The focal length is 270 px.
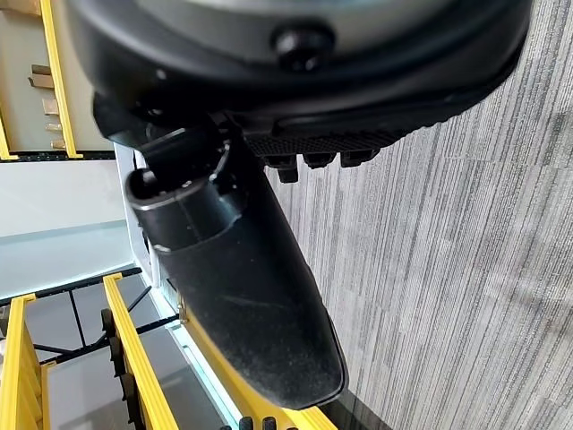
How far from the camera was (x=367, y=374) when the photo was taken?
35.29 inches

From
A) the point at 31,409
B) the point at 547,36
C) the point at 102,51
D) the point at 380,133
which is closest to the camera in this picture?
the point at 102,51

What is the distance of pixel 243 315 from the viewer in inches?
2.73

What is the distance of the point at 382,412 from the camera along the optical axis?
87.1cm

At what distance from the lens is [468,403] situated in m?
0.662

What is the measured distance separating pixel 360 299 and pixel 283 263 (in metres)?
0.863

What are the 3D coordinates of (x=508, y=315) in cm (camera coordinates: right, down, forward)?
(47.4, 19.5, 57.3)

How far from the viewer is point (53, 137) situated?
84.33 inches

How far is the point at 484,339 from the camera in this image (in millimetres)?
612

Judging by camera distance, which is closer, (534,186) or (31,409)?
(534,186)

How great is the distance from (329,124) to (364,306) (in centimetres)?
87.9

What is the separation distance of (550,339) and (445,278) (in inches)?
8.34

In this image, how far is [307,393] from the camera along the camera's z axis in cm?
8.7

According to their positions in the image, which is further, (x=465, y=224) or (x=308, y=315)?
(x=465, y=224)

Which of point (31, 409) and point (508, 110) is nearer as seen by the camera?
point (508, 110)

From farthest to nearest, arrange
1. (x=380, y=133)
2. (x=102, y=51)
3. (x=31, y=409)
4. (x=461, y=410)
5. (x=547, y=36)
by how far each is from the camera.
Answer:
(x=31, y=409) > (x=461, y=410) > (x=547, y=36) > (x=380, y=133) > (x=102, y=51)

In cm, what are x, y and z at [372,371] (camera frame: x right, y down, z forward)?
(28.0, 47.7, 87.7)

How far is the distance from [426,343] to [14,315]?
170.5cm

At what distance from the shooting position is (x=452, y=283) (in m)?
0.647

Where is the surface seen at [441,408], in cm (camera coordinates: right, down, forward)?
(41.6, 49.0, 71.9)

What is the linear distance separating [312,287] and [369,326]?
2.871 ft

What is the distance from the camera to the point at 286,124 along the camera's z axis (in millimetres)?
62

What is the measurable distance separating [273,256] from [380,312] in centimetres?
84.5
